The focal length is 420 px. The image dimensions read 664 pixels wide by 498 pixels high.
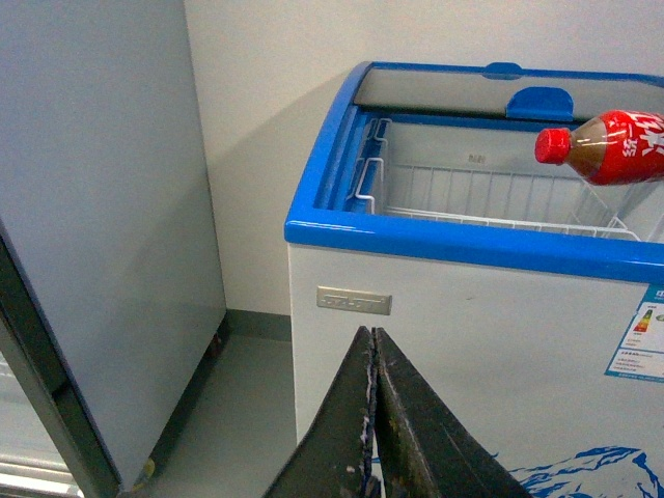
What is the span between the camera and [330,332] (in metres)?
0.426

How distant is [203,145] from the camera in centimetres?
96.8

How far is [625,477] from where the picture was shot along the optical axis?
46.4 centimetres

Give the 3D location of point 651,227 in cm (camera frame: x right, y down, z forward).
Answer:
(45.5, -3.9, 58.5)

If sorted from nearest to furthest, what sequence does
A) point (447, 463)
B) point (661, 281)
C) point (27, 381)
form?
point (447, 463), point (661, 281), point (27, 381)

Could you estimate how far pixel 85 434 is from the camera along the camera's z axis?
0.668 meters

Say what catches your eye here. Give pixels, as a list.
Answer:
- tall grey-white cabinet (105, 208)

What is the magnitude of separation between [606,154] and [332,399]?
351 mm

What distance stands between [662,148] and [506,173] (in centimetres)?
52.2

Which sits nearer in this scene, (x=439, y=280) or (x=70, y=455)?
(x=439, y=280)

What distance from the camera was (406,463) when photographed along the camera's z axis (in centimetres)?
6.9

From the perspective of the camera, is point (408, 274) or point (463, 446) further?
point (408, 274)

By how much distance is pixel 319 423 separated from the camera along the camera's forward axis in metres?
0.068

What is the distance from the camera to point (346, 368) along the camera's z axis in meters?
0.082

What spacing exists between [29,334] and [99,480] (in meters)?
0.342

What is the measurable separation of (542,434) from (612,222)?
1.328 ft

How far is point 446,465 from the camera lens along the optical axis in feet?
0.200

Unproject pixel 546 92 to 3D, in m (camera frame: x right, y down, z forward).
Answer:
(0.275, -0.208, 0.527)
